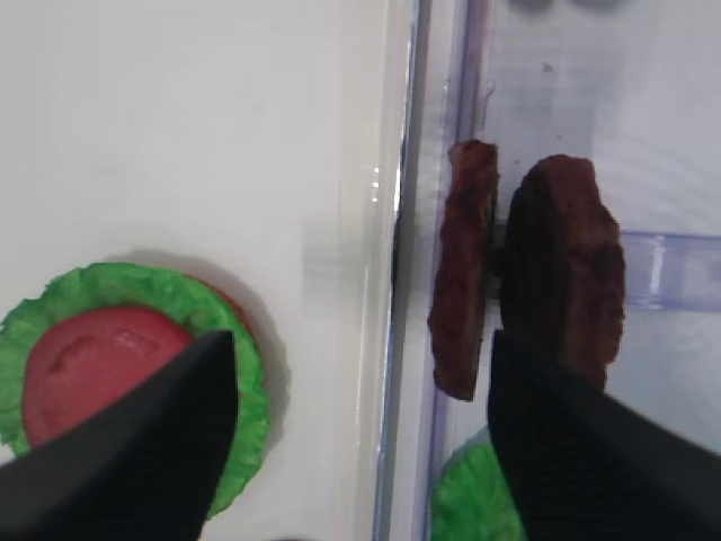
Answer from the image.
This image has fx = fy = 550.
Measure the sideways offset of the tomato slice @ 96,355 from the jaws. In centimeters, please. Just the number. Positive means right.
Answer:
-10.8
Given the gripper's current pointing direction, how far ahead of the fingertips is the tomato slice @ 96,355? In centimeters, please. Just the number.
Answer:
9.1
